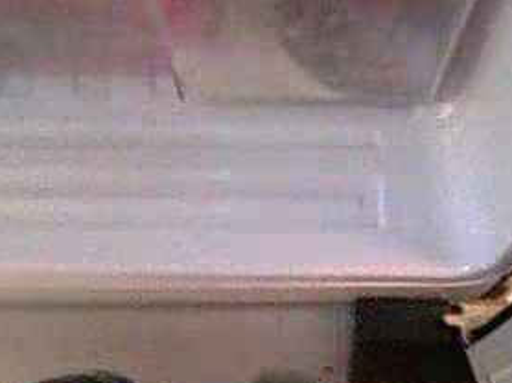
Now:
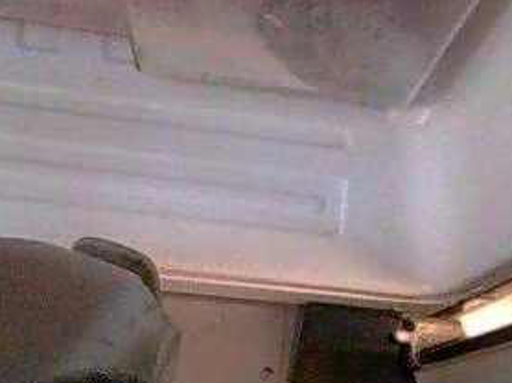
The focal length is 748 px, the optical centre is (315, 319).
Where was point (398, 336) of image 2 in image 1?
[447, 320]
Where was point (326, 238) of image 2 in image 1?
[370, 232]
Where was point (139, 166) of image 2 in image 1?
[193, 186]
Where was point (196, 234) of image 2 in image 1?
[250, 243]
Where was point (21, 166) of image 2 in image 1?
[90, 198]
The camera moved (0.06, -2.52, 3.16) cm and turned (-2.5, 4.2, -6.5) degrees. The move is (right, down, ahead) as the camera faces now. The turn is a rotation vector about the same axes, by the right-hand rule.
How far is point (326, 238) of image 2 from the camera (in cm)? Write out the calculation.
Match in image 1: (370, 232)
Lens distortion: small
Without the rotation = (370, 232) rotated by (2.5, -4.2, 6.5) degrees = (327, 203)
Disparity in y = 203 - 238 = -35 px
Pixels from centre = 203 - 319 = -116 px
Depth = (focal length * move down - pixels from centre * move ahead) / disparity = (748 * (-2.52) - (-116) * 3.16) / (-35) = (-1884.96 - (-366.56)) / (-35) = -1518.4 / (-35) = 43.4 cm
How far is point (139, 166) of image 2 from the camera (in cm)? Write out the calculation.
Match in image 1: (193, 186)
Lens distortion: small
Without the rotation = (193, 186) rotated by (2.5, -4.2, 6.5) degrees = (153, 133)
Disparity in y = 133 - 166 = -33 px
Pixels from centre = 133 - 319 = -186 px
Depth = (focal length * move down - pixels from centre * move ahead) / disparity = (748 * (-2.52) - (-186) * 3.16) / (-33) = (-1884.96 - (-587.76)) / (-33) = -1297.2 / (-33) = 39.3 cm
